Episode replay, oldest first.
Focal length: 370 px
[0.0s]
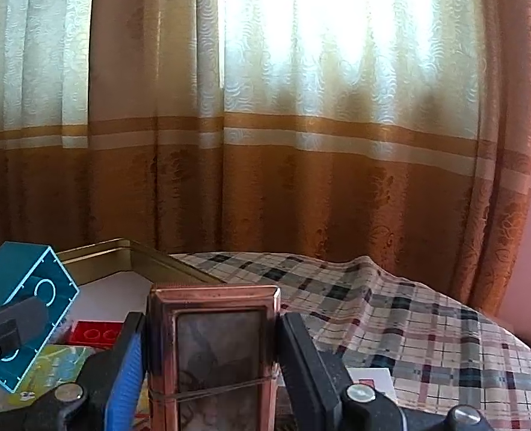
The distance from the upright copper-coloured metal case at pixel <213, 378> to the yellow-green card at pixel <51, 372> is 15 cm.
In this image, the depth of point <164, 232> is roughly 85 cm.
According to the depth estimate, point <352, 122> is 68 cm from the camera.
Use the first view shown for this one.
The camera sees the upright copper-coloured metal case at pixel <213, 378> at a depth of 11 cm.
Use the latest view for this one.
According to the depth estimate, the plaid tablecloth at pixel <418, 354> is 30 cm from the camera.
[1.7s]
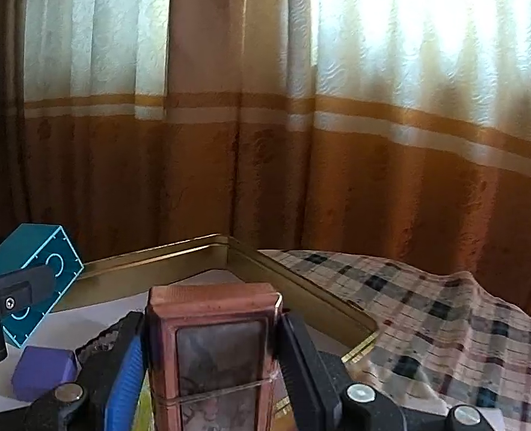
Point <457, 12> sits 53 cm from the camera.
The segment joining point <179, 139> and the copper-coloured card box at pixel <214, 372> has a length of 68 cm.
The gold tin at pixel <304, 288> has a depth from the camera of 31 cm.
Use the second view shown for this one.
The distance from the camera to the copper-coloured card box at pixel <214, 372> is 11 cm.
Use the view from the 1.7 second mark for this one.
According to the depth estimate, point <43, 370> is 19 cm from the camera.
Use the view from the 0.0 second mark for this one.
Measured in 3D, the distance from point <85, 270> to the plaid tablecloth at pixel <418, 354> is 34 cm.
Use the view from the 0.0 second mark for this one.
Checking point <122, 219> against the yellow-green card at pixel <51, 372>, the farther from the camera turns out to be point <122, 219>.
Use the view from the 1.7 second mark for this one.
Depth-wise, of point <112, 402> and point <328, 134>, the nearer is point <112, 402>.
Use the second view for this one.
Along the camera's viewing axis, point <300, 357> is 9 cm out.
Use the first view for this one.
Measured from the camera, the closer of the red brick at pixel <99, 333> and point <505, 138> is the red brick at pixel <99, 333>.
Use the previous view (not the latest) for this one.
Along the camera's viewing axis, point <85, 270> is 36 cm out.
